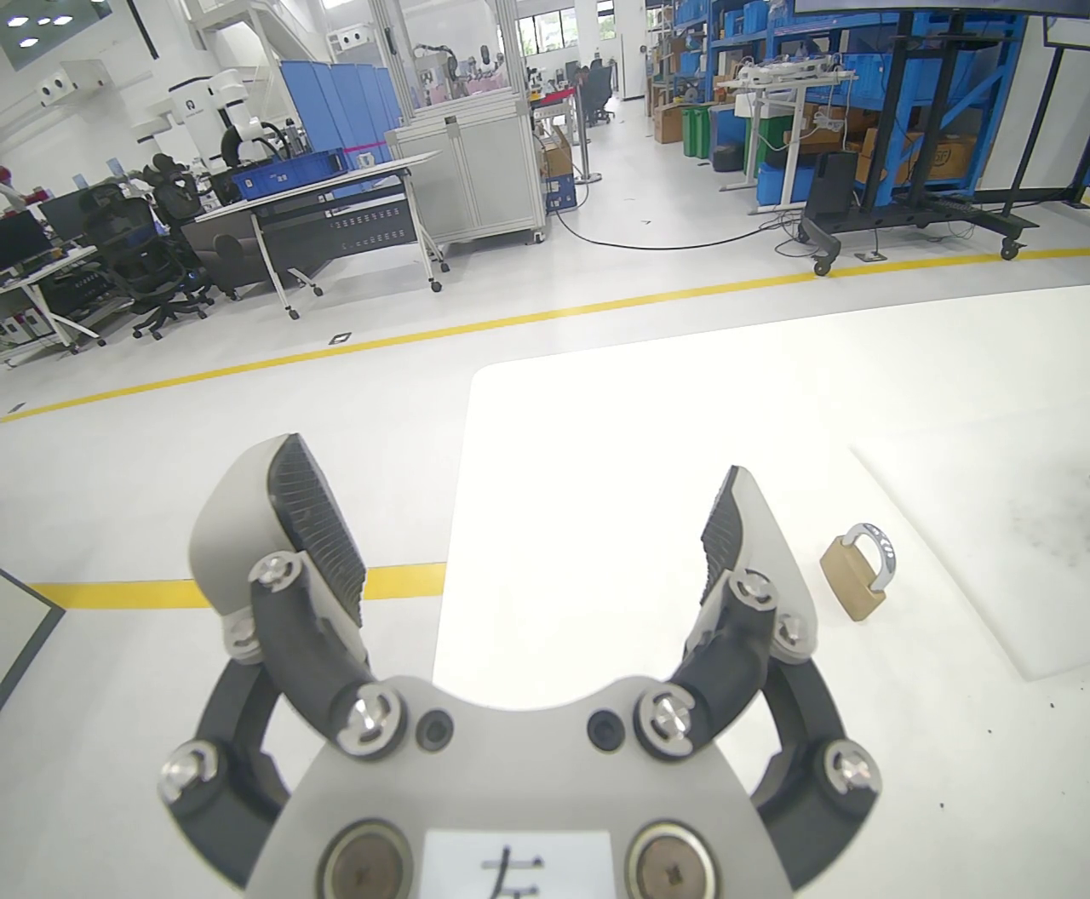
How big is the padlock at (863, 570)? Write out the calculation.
Physical span ≈ 4.3 cm
Edge pixels: (840, 536), (883, 600)
Span in pixels = √((883 − 840)² + (600 − 536)²) = 77 px
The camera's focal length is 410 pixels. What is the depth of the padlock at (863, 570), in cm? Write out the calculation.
Depth = focal length × physical span ÷ span in pixels = 410 × 4.3 ÷ 77 = 22.9 cm
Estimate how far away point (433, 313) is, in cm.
257.1
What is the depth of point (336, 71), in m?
4.643
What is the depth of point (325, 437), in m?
1.846
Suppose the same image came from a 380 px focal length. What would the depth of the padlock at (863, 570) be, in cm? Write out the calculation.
Depth = focal length × physical span ÷ span in pixels = 380 × 4.3 ÷ 77 = 21.2 cm
